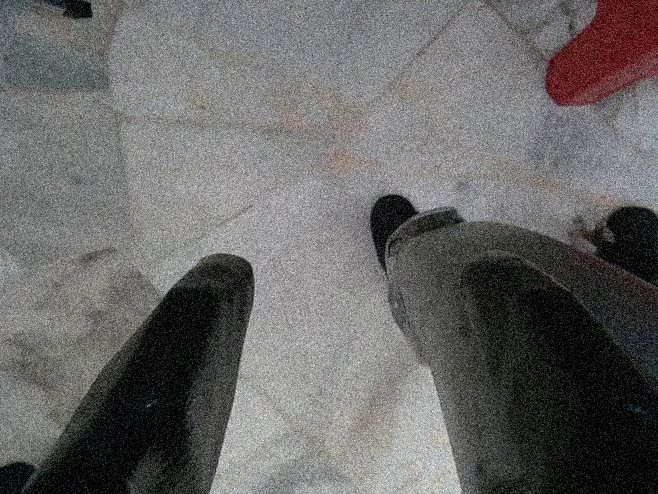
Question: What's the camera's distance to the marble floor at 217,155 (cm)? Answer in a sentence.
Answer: The marble floor at 217,155 lies at roughly 61.9cm from the camera.

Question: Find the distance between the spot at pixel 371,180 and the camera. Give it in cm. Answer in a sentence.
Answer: The camera is separated from the spot at pixel 371,180 by 60.7cm.

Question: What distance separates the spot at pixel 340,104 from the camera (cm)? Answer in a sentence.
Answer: The spot at pixel 340,104 lies at roughly 59.9cm from the camera.

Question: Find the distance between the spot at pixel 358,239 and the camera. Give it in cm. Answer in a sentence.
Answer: In this image, the depth of the spot at pixel 358,239 is roughly 61.7cm.

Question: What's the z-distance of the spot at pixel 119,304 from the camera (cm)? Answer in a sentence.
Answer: In this image, the depth of the spot at pixel 119,304 is roughly 65.4cm.

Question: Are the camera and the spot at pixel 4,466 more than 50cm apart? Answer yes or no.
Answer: Yes.

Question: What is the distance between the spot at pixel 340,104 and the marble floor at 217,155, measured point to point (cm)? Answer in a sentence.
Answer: Going straight from the spot at pixel 340,104 to the marble floor at 217,155 covers 19.7cm.

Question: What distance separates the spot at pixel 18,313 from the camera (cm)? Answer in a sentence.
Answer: The range from the camera to the spot at pixel 18,313 is 67.2cm.

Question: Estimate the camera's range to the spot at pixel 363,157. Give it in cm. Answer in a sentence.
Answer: The camera's distance to the spot at pixel 363,157 comes out to 60.4cm.

